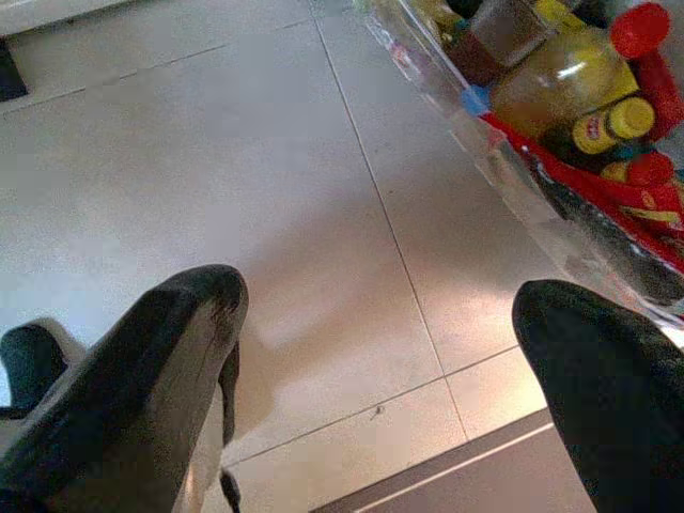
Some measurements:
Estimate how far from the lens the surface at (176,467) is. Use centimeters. 7.0
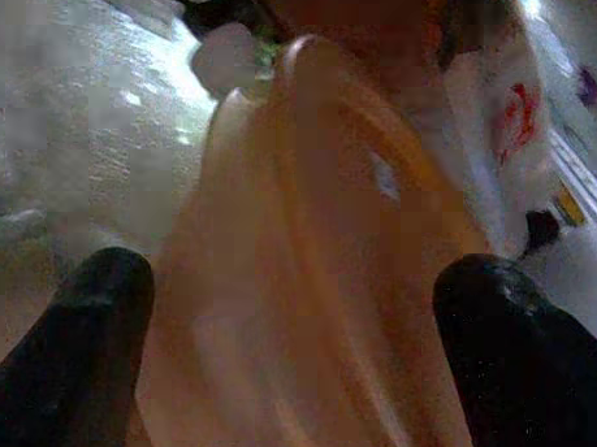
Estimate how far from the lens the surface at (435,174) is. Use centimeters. 17.8
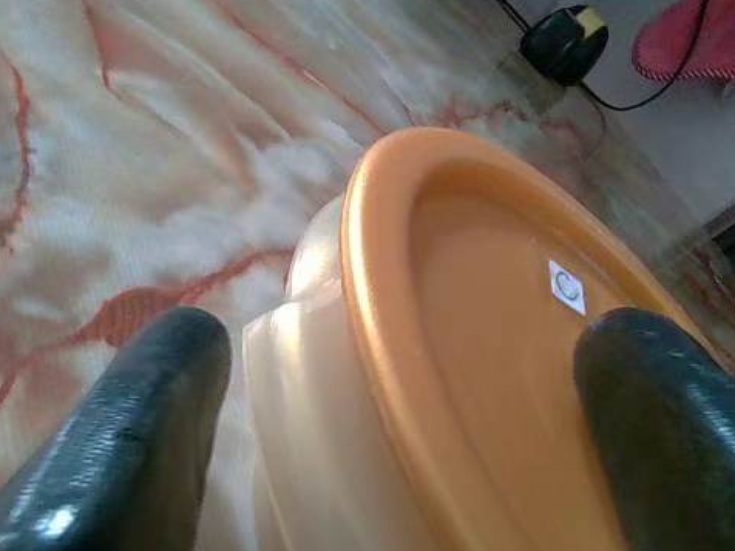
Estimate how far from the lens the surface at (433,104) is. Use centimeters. 35.8
